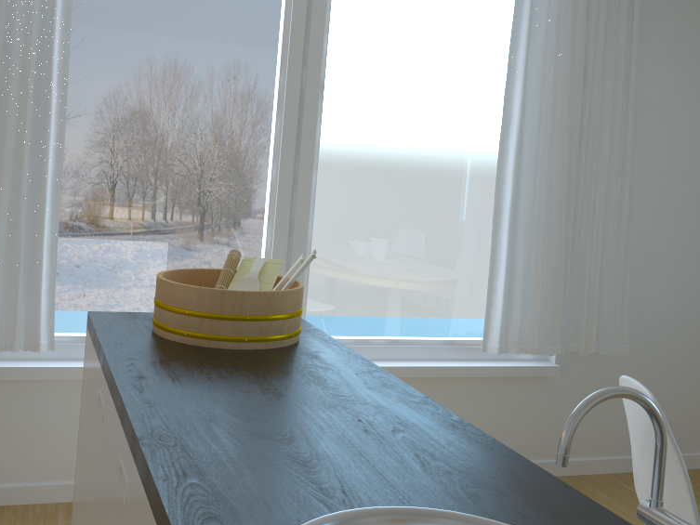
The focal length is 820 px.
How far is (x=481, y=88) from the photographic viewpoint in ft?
12.6

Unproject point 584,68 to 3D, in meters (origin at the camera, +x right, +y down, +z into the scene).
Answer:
(1.11, -0.92, 3.88)

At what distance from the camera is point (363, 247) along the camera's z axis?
3.73m

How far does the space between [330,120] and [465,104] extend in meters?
0.68

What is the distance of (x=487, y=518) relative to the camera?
113cm

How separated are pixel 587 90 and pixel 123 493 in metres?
3.12

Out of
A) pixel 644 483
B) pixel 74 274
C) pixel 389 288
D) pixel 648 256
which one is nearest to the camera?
pixel 644 483

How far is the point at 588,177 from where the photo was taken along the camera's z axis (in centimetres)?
394

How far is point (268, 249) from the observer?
354cm

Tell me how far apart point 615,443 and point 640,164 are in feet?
4.57

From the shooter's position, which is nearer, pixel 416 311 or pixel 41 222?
pixel 41 222

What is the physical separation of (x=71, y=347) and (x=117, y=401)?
187cm

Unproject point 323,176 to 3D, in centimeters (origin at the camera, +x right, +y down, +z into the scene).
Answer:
(-12, -38, 361)

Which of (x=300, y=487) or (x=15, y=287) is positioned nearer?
(x=300, y=487)

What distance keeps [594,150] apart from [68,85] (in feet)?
7.87

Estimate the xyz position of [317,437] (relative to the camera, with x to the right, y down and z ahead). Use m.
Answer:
(-0.05, 0.28, 1.38)

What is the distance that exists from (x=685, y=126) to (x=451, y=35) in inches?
53.0

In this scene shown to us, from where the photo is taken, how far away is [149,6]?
322cm

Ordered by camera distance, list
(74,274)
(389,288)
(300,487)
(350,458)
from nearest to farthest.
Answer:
1. (300,487)
2. (350,458)
3. (74,274)
4. (389,288)

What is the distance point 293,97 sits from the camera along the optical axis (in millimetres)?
3471

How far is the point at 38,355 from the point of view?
3.23 m

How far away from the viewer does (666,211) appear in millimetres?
4222

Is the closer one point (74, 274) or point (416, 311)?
point (74, 274)
